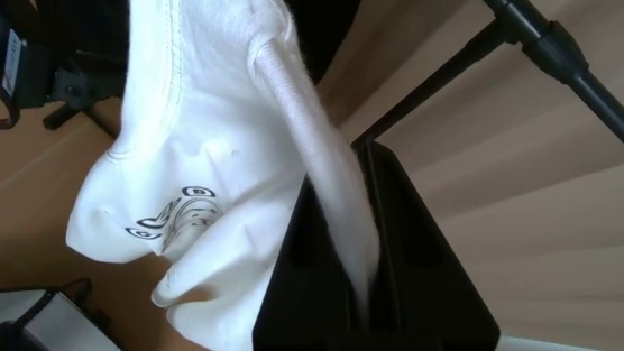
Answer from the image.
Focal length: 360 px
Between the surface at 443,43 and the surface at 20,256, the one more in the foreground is the surface at 443,43.
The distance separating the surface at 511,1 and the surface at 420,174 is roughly 64.3 cm.
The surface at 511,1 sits 28.4 cm from the camera.
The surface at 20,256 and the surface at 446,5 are 129.8 cm apart.
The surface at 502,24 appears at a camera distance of 30.1 cm.
